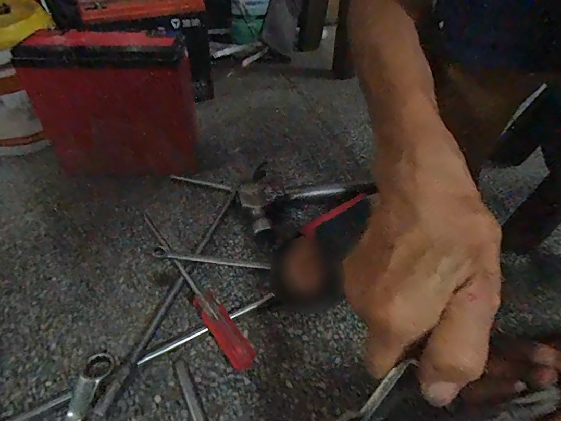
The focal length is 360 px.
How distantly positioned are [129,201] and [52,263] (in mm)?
114

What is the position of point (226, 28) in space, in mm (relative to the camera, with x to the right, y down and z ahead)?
(-116, -388, 761)

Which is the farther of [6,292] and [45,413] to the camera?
[6,292]

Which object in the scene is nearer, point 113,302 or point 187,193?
point 113,302

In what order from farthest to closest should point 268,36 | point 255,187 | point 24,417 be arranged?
point 268,36 → point 255,187 → point 24,417

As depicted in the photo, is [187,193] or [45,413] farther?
[187,193]

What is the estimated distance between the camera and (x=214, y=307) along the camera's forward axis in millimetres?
335

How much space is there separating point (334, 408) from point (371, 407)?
0.126 meters

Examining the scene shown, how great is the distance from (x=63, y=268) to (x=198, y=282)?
0.506 feet

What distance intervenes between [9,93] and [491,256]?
596 mm

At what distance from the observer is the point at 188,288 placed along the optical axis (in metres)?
0.373

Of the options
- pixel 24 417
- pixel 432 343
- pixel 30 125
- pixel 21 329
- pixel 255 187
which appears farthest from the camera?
pixel 30 125

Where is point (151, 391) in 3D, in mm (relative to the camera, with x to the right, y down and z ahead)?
(-110, 155, 304)

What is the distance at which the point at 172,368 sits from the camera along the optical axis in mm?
318

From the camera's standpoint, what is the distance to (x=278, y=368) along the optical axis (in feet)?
1.060

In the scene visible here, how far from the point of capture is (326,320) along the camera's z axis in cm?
35.7

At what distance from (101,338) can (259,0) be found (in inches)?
29.72

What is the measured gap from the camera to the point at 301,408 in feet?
0.980

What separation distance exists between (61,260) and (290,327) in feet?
0.881

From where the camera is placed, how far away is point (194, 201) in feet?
1.569

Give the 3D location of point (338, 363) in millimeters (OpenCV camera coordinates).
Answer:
(52, 139, 325)

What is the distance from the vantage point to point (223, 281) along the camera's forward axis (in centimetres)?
38.7

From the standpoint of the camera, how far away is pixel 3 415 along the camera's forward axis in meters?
0.288
